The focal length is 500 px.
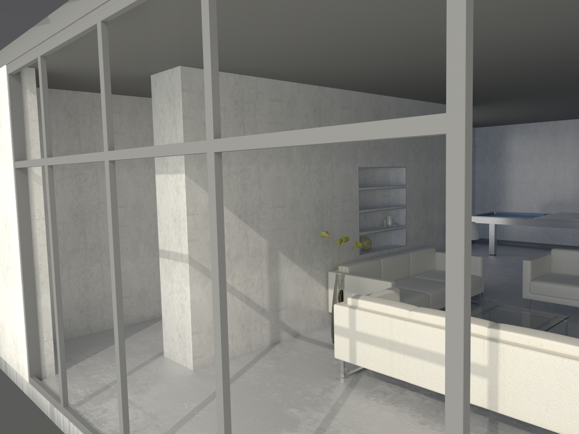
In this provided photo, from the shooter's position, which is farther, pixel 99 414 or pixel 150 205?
pixel 150 205

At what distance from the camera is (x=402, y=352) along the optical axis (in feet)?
11.5

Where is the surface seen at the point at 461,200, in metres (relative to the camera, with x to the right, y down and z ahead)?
(0.41, -0.04, 1.20)

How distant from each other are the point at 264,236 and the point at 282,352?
42.3 inches

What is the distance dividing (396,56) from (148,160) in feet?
9.95

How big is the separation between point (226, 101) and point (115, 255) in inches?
81.1

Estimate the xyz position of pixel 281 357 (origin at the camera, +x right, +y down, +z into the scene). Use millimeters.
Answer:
(-68, 1248, 4436)

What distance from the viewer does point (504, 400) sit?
2999 millimetres

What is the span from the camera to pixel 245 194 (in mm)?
4494

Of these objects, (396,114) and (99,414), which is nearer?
(99,414)

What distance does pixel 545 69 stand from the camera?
4505 millimetres

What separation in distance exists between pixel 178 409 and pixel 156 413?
150 millimetres

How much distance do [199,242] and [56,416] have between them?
1633 mm

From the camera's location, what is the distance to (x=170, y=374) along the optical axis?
412 centimetres

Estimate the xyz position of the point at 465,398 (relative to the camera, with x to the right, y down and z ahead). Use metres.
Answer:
(0.44, 0.45, 1.24)

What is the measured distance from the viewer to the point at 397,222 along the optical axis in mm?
6343

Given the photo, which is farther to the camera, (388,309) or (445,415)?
(388,309)

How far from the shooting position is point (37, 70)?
13.3 ft

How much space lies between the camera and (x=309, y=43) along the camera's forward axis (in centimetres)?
339

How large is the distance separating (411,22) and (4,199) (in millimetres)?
3423

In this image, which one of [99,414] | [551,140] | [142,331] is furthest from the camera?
[551,140]

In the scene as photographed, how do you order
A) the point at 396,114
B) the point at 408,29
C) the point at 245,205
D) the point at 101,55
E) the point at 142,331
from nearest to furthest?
the point at 101,55
the point at 408,29
the point at 245,205
the point at 142,331
the point at 396,114

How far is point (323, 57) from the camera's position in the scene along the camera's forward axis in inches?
150
